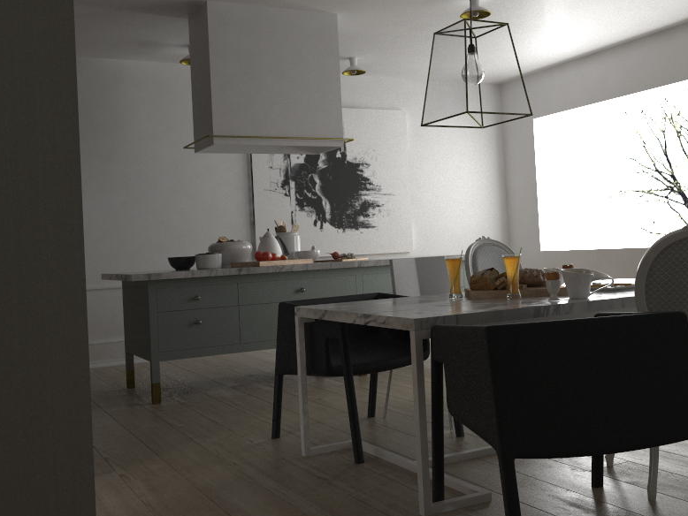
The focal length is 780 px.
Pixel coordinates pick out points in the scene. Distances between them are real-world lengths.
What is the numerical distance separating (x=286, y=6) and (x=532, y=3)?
165 centimetres

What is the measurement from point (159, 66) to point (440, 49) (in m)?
3.80

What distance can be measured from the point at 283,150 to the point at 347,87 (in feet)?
6.04

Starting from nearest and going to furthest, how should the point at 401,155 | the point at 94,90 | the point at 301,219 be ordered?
the point at 94,90, the point at 301,219, the point at 401,155

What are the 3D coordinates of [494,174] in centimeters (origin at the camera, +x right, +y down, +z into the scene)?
(150, -83, 777)

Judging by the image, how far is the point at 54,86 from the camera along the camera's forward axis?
0.72 meters

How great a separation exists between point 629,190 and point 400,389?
3643mm

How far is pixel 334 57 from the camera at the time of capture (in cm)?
518

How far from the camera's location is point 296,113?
505 cm

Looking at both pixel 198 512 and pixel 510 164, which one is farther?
pixel 510 164

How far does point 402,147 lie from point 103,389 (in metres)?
3.59

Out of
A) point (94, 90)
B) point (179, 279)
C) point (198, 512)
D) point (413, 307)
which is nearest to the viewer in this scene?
point (198, 512)

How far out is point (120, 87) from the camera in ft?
20.0

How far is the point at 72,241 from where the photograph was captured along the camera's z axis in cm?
72

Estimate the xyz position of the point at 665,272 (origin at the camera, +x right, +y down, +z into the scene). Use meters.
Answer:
(0.96, 0.04, 2.33)

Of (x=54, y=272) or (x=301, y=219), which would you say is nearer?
(x=54, y=272)

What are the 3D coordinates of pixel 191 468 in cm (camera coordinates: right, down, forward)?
(-57, 79, 298)

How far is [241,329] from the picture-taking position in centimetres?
456

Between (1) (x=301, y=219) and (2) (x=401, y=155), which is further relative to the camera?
(2) (x=401, y=155)

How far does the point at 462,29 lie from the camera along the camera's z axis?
113 inches

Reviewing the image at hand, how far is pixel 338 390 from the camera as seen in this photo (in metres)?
4.46

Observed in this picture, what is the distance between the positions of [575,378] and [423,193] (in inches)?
217

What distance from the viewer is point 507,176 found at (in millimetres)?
7806
